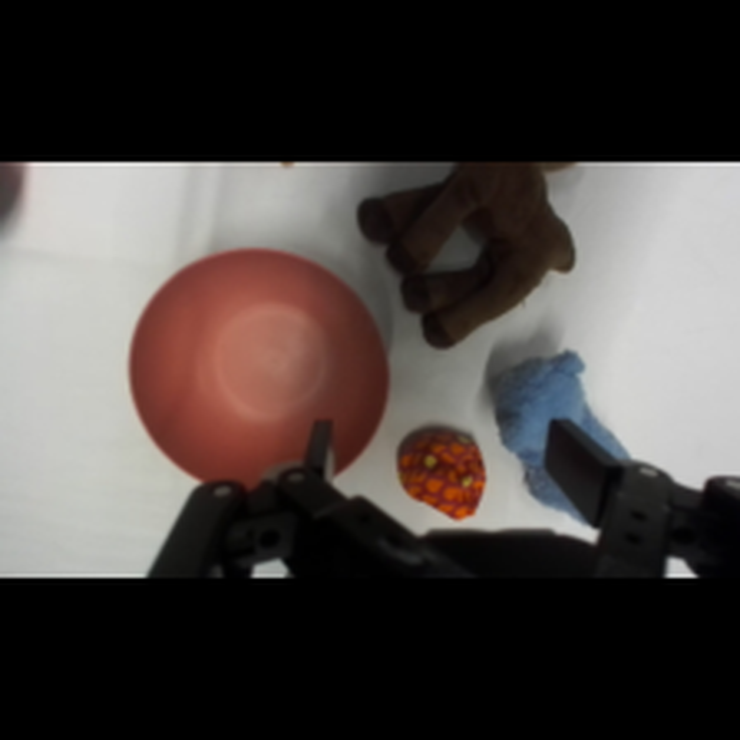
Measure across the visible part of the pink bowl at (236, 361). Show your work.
Physical span ≈ 17.4 cm
Edge pixels: (132, 386), (380, 346)
Apparent span = sqrt((380 - 132)^2 + (386 - 346)^2) = 251 px
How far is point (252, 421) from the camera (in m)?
0.34
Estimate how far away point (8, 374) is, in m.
0.33
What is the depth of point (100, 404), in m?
0.34
